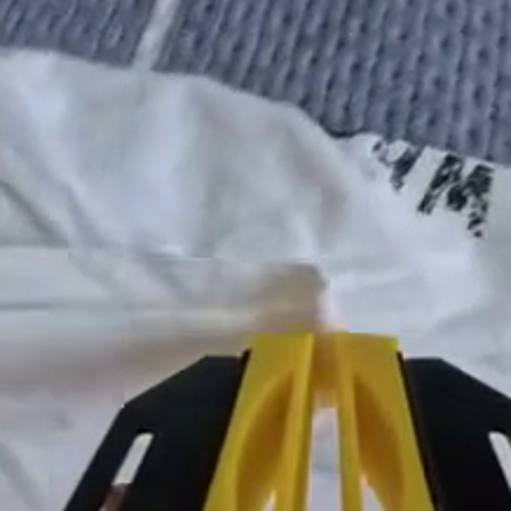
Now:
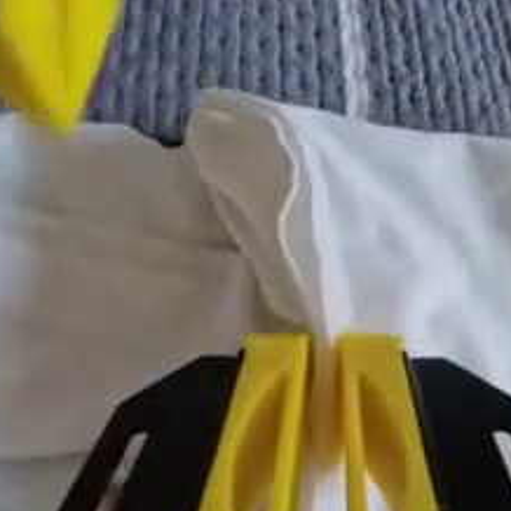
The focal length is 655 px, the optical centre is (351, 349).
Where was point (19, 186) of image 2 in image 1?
[182, 148]
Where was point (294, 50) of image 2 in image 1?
[474, 56]
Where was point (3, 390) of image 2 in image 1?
[129, 344]
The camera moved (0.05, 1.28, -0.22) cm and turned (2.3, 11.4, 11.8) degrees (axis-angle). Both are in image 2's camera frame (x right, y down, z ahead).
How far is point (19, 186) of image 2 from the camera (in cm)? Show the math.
Match in image 1: (182, 148)
Lens distortion: too large to triangulate
Depth by eye ≈ 21.2 cm
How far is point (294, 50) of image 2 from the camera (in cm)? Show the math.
Match in image 1: (474, 56)
Lens distortion: too large to triangulate
Depth by eye ≈ 26.1 cm
